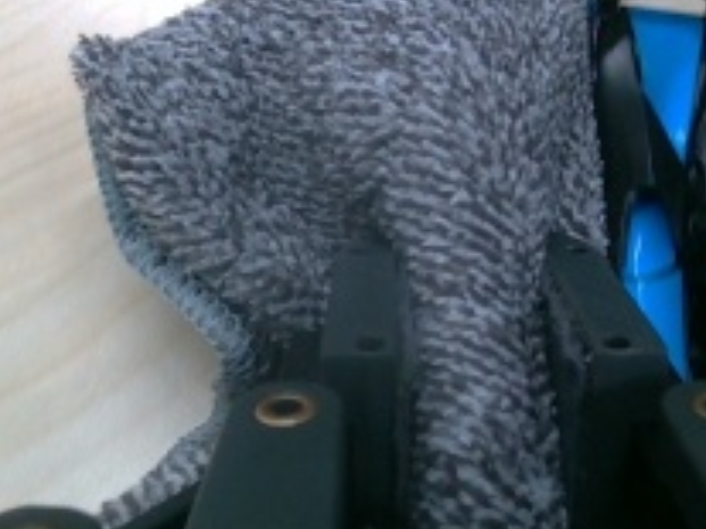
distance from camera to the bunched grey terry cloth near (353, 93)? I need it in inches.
3.6in
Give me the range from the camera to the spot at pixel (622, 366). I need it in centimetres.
7.0cm
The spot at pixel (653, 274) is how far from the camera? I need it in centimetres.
10.6cm
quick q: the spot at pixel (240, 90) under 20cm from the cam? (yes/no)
yes
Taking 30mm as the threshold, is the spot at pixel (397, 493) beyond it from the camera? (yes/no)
yes
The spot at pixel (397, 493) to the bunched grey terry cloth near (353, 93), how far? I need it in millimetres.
48mm
